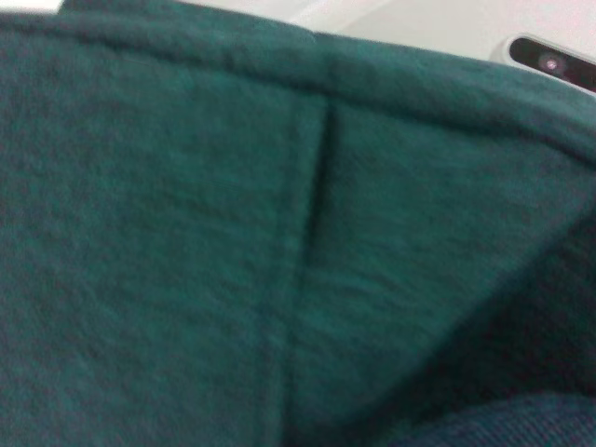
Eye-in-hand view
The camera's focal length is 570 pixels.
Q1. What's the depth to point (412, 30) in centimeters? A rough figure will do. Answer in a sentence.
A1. The z-distance from the camera to point (412, 30) is 148 cm.

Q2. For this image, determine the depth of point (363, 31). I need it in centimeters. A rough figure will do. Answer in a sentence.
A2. The estimated depth of point (363, 31) from the camera is 150 cm.

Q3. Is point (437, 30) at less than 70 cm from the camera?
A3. No

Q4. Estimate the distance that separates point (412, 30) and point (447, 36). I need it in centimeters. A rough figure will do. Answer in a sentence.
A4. From point (412, 30) to point (447, 36) it is 9 cm.

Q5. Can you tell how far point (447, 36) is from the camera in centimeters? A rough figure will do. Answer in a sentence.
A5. The distance between the lens and point (447, 36) is 147 cm.

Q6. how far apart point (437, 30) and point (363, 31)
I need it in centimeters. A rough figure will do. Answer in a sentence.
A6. The direct distance between point (437, 30) and point (363, 31) works out to 19 cm.

